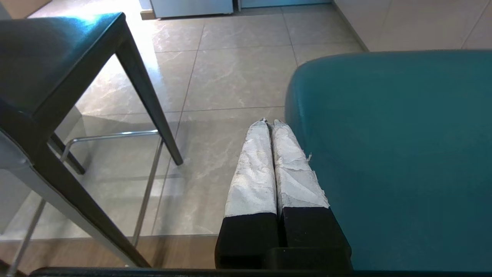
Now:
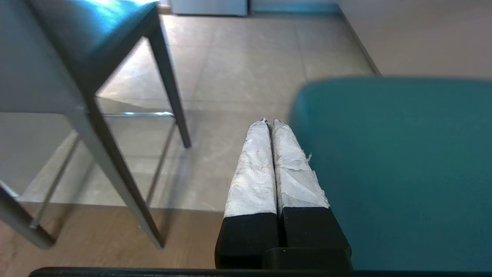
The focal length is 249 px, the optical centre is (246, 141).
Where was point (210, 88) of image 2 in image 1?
[200, 96]
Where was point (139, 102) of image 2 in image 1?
[126, 117]
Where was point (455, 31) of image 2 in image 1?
[463, 15]
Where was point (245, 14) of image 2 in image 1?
[232, 12]
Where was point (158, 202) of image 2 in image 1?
[151, 230]
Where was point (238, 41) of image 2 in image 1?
[227, 42]
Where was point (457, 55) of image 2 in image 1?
[467, 42]
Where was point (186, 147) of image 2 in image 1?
[178, 164]
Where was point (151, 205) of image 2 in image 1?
[141, 233]
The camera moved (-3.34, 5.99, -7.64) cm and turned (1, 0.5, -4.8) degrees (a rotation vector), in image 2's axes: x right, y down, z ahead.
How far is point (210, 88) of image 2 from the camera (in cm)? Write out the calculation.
Match in image 1: (200, 96)
Lens distortion: small
With the camera's turn undone = (200, 96) rotated by (-1, -0.5, 4.8) degrees = (202, 97)
Parallax in y = 97 - 88 = 9 px, too small to triangulate
Estimated depth: about 136.6 cm
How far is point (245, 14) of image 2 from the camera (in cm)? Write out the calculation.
Match in image 1: (232, 12)
Lens distortion: small
With the camera's turn undone = (232, 12) rotated by (-1, -0.5, 4.8) degrees = (241, 17)
Parallax in x = 241 - 245 = -4 px, too small to triangulate
Estimated depth: about 203.8 cm
